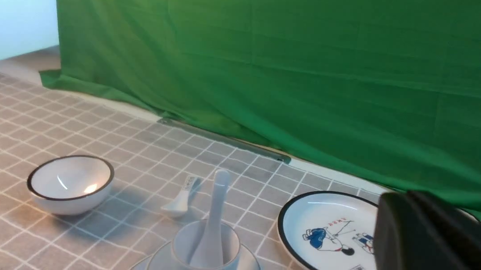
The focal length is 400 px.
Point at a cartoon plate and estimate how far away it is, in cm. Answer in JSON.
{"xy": [326, 219], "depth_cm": 61.9}
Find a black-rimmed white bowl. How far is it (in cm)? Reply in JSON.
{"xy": [69, 183], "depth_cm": 59.8}
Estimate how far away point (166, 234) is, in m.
0.564
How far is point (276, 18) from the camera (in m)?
0.719
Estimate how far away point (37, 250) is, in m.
0.517
